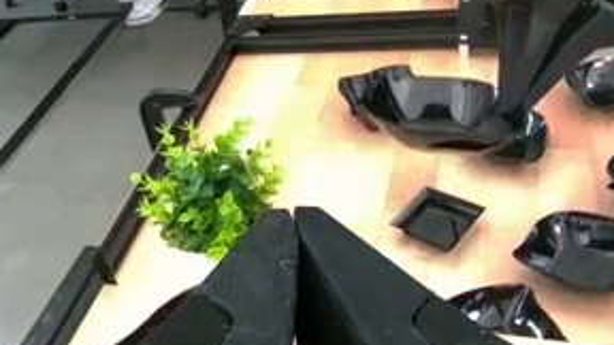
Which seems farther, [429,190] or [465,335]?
[429,190]

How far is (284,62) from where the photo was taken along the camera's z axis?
945 mm

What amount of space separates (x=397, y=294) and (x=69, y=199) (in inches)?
77.94

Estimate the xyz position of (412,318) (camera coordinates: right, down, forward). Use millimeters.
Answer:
(10, 14, 72)

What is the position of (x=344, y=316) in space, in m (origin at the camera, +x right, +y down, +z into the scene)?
(0.004, 0.015, 0.075)

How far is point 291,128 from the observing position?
81.4 cm

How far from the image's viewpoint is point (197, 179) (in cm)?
54.7

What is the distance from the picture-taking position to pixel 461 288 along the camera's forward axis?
593 millimetres

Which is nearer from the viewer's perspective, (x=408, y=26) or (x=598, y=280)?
(x=598, y=280)

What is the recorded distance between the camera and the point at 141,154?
206.4 cm

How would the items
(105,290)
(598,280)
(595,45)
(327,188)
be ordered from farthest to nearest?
(327,188) > (105,290) > (598,280) > (595,45)

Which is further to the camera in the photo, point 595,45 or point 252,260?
point 595,45

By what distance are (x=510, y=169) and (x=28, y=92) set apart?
2175 millimetres

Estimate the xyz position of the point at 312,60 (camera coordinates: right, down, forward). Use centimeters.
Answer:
(0.5, -15.3, 93.8)

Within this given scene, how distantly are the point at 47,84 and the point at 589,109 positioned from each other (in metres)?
2.16

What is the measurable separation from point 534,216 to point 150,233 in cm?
36.5

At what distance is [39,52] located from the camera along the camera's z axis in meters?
2.73

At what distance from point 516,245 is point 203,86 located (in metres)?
0.45

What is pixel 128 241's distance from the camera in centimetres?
68.8

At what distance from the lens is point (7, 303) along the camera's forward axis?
162.8 cm

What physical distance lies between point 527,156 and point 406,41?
0.28m

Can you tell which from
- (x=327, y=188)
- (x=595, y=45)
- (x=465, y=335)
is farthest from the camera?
(x=327, y=188)

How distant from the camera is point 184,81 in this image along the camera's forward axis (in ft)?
7.80
